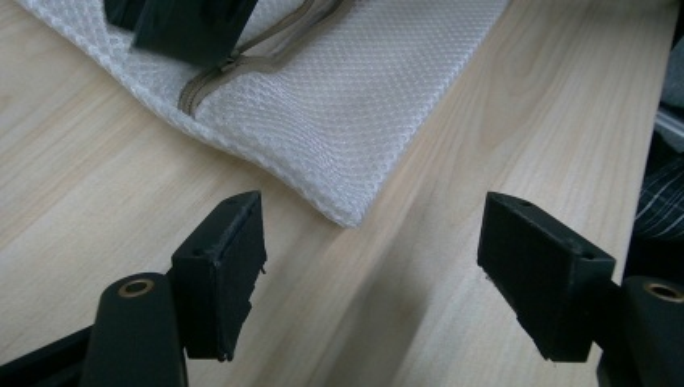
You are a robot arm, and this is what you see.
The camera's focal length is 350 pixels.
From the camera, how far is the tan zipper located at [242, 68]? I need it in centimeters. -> 11.4cm
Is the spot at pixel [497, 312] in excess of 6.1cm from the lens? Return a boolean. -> true
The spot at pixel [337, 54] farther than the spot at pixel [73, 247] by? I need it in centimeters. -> 5.1cm
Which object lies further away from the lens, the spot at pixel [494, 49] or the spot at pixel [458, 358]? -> the spot at pixel [494, 49]
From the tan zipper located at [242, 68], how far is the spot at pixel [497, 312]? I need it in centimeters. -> 12.1cm
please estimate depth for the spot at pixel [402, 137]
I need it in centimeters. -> 14.9cm
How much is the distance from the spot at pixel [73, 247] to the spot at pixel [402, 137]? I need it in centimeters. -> 12.6cm
